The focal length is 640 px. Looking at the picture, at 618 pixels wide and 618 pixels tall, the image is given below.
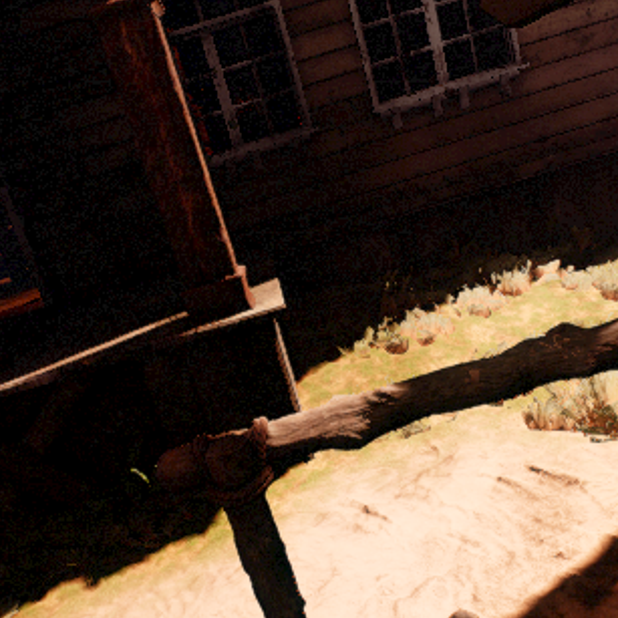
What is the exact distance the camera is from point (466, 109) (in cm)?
625

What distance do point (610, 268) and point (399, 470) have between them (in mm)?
3144

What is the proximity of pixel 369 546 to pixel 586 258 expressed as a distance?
4339 millimetres

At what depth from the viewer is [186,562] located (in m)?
3.07

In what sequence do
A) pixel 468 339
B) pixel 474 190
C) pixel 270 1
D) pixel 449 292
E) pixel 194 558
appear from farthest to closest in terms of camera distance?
pixel 474 190, pixel 270 1, pixel 449 292, pixel 468 339, pixel 194 558

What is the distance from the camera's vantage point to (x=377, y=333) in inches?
184

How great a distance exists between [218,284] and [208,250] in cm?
19

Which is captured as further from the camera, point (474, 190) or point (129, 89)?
point (474, 190)

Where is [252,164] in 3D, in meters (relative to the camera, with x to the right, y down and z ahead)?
(-0.54, -1.34, 6.17)

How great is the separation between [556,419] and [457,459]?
1.86 ft

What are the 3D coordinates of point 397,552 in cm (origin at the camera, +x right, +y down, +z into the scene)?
(38, 106, 271)

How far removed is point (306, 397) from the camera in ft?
14.1

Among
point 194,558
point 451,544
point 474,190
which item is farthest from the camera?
point 474,190

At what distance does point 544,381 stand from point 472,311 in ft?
9.37

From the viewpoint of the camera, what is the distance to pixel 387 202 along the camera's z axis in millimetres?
6353

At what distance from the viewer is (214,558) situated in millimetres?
3044

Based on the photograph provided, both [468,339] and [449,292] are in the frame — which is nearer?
[468,339]

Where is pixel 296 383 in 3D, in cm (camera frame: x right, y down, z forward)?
(-9, 53, 442)

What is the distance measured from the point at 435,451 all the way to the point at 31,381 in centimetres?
222

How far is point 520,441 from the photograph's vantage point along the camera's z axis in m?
3.31

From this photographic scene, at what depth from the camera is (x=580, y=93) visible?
20.7ft

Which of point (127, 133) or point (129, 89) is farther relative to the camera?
point (127, 133)

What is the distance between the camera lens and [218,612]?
264cm
